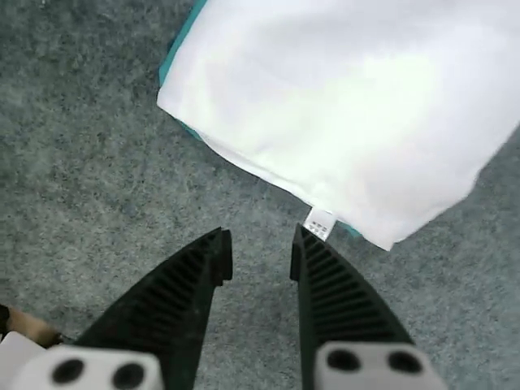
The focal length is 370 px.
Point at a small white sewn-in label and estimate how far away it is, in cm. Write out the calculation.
Location: (320, 221)
Endpoints: (307, 217), (331, 229)
Size in pixels = sqrt((331 - 307)**2 + (229 - 217)**2) = 27 px
True size ~ 1.5 cm
Distance from the camera = focal length * true size / size in pixels = 370 * 1.5 / 27 = 20.6 cm
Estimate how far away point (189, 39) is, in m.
0.175
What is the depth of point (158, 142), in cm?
22.5
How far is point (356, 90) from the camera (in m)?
0.182
